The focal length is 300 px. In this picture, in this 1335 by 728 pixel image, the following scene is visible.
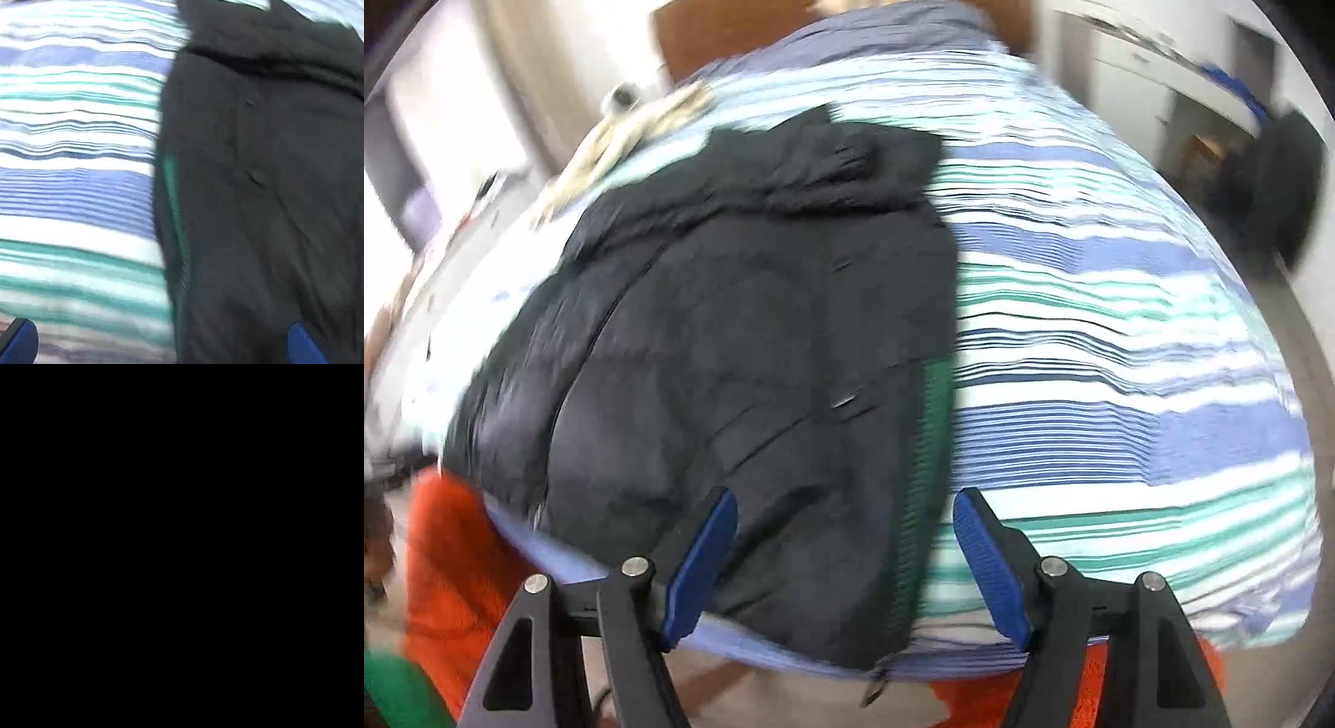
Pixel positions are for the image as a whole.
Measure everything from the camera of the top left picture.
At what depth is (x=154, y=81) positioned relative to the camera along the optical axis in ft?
0.95

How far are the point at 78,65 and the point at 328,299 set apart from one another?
0.32 metres

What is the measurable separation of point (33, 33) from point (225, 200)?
0.36 meters

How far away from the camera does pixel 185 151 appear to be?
19.6 centimetres

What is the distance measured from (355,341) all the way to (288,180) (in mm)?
111

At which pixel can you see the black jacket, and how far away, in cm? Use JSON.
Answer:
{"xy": [333, 185], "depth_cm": 19.2}

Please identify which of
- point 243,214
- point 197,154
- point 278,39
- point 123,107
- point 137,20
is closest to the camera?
point 243,214

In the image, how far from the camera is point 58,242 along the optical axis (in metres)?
0.17

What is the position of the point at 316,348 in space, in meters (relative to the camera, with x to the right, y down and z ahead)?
(0.045, 0.051, 0.079)

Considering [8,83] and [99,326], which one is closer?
[99,326]

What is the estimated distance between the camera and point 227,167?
0.19 metres

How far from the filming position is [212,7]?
1.132 ft

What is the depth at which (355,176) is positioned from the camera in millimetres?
201

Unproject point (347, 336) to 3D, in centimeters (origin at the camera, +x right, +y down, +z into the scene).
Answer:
(9.7, 8.2, 13.7)

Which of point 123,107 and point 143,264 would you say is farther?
point 123,107

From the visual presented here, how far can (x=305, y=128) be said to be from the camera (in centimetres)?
24.0

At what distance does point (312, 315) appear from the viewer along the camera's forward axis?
0.13 meters

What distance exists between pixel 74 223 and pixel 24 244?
35 millimetres
